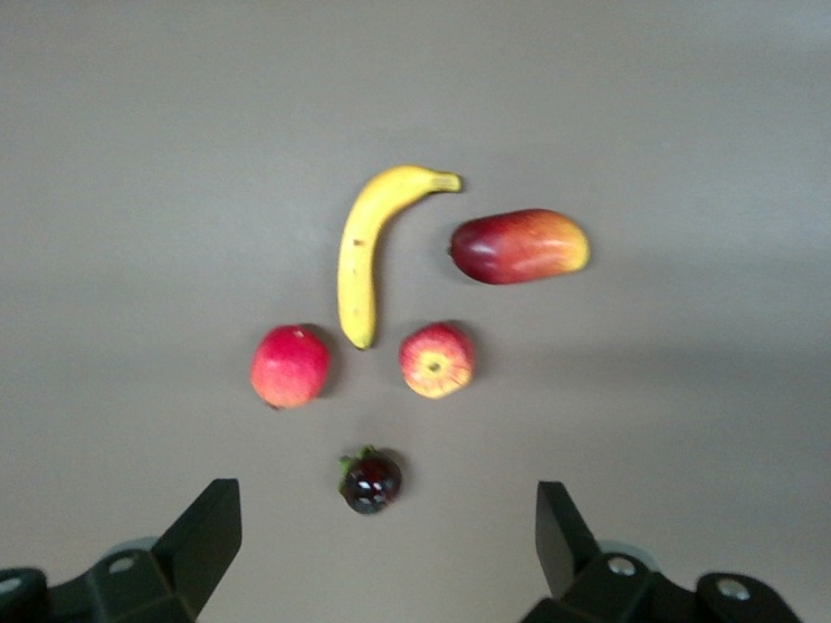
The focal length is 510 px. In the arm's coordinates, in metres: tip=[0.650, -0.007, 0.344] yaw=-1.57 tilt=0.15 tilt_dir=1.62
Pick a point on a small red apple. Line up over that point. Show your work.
Small red apple: at (436, 357)
Spot straight below the gripper: (458, 354)
Offset right in the image ≈ -0.019 m
Offset up in the image ≈ -0.002 m
Image right, in the arm's axes = (cos(yaw), sin(yaw)) = (cos(-1.57), sin(-1.57)) = (0.001, -1.000)
Image up, in the arm's axes = (-sin(yaw), cos(yaw)) = (1.000, 0.001)
Move = offset right * image right + offset up * image up = -0.019 * (0.001, -1.000) + (-0.002) * (1.000, 0.001) = (-0.002, 0.019) m
Target = tip + move = (0.650, -0.007) + (-0.002, 0.019) = (0.648, 0.012) m
Distance to move = sqrt((-0.002)^2 + 0.019^2) = 0.019 m
Lined up before moving (within 0.02 m)? 0.019 < 0.02, so yes
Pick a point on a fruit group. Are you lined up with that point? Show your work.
Fruit group: at (523, 245)
Spot straight below the gripper: (458, 354)
Offset right in the image ≈ 0.058 m
Offset up in the image ≈ 0.095 m
Image right, in the arm's axes = (cos(yaw), sin(yaw)) = (cos(-1.57), sin(-1.57)) = (0.001, -1.000)
Image up, in the arm's axes = (-sin(yaw), cos(yaw)) = (1.000, 0.001)
Move = offset right * image right + offset up * image up = 0.058 * (0.001, -1.000) + 0.095 * (1.000, 0.001) = (0.095, -0.058) m
Target = tip + move = (0.650, -0.007) + (0.095, -0.058) = (0.745, -0.065) m
Distance to move = sqrt(0.095^2 + (-0.058)^2) = 0.111 m
Lined up (within 0.02 m)? 0.111 >= 0.02, so no
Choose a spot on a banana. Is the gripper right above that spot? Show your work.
Banana: at (396, 187)
Spot straight below the gripper: (458, 354)
Offset right in the image ≈ -0.057 m
Offset up in the image ≈ 0.153 m
Image right, in the arm's axes = (cos(yaw), sin(yaw)) = (cos(-1.57), sin(-1.57)) = (0.001, -1.000)
Image up, in the arm's axes = (-sin(yaw), cos(yaw)) = (1.000, 0.001)
Move = offset right * image right + offset up * image up = -0.057 * (0.001, -1.000) + 0.153 * (1.000, 0.001) = (0.153, 0.057) m
Target = tip + move = (0.650, -0.007) + (0.153, 0.057) = (0.803, 0.050) m
Distance to move = sqrt(0.153^2 + 0.057^2) = 0.163 m
Lined up (within 0.02 m)? 0.163 >= 0.02, so no
